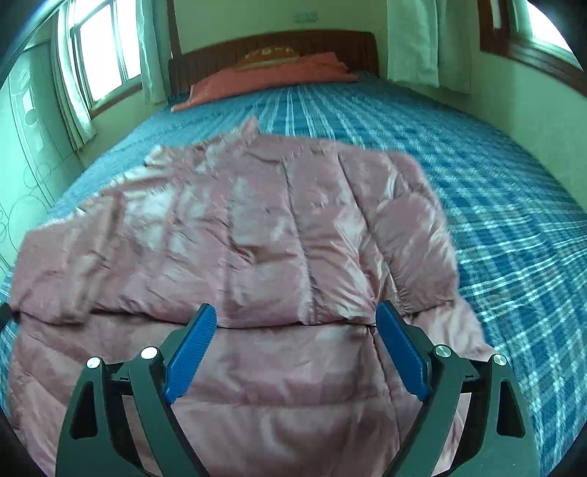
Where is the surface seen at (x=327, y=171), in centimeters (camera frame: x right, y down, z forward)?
(3.1, -7.5, 21.6)

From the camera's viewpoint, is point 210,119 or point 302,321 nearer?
point 302,321

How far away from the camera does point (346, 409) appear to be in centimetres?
8.1

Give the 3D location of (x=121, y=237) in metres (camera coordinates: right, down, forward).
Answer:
(-0.175, -0.009, 0.174)

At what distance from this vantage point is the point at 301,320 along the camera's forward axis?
114 mm

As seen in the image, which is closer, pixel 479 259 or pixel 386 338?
pixel 386 338

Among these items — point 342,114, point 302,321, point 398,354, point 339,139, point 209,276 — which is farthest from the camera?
point 342,114

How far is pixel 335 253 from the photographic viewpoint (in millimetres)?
145

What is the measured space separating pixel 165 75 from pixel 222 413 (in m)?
1.799

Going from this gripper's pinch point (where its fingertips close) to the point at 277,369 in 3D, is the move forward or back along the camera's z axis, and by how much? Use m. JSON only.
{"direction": "back", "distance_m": 0.032}

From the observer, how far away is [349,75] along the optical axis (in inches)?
36.73

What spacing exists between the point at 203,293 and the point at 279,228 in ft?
0.235

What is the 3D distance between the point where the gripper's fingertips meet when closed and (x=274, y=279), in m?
0.023

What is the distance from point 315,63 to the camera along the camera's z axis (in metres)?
0.923

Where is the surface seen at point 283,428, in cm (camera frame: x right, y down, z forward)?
(-0.6, 8.2, 7.7)

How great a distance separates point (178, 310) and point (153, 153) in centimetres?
32.1

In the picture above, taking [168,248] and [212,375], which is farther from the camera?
[168,248]

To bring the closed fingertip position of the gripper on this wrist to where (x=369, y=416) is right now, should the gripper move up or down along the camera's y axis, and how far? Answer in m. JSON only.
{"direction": "down", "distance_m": 0.041}

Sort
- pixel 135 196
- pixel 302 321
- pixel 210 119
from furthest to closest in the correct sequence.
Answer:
1. pixel 210 119
2. pixel 135 196
3. pixel 302 321

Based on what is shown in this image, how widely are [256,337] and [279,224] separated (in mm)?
87

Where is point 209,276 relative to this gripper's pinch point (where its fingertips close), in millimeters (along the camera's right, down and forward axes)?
(-58, -17, 10)

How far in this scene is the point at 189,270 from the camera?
5.67 inches

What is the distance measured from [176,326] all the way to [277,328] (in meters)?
0.064

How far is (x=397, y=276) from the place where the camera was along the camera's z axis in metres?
0.128

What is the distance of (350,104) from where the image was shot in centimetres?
51.2

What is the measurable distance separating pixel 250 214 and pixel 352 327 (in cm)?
11.9

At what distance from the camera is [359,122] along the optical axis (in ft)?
1.260
